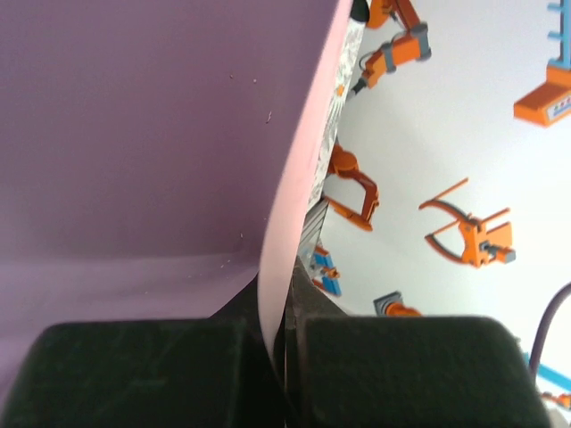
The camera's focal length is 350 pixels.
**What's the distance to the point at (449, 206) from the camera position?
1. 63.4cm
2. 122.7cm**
1. 63.4cm

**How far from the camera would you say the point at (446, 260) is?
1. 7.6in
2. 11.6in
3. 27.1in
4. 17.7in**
3. 27.1in

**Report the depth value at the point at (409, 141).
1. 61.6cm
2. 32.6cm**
1. 61.6cm

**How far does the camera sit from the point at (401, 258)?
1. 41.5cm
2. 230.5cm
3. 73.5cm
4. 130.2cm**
3. 73.5cm

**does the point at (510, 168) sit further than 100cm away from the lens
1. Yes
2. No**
2. No

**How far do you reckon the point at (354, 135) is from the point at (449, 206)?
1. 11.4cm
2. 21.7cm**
2. 21.7cm

